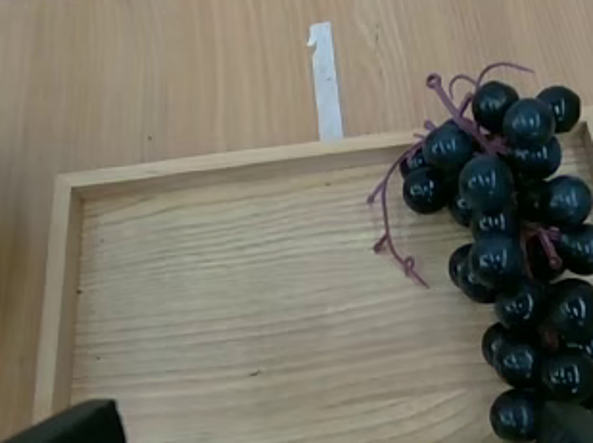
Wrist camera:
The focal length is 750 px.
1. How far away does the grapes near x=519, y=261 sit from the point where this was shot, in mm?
around 270 millimetres
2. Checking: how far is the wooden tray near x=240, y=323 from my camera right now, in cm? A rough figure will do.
around 34 centimetres
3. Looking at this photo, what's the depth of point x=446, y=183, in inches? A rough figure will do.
around 12 inches
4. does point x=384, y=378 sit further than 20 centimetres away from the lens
yes
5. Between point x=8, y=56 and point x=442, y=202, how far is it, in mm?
around 269 millimetres
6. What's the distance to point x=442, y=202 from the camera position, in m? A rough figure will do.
around 0.32 metres
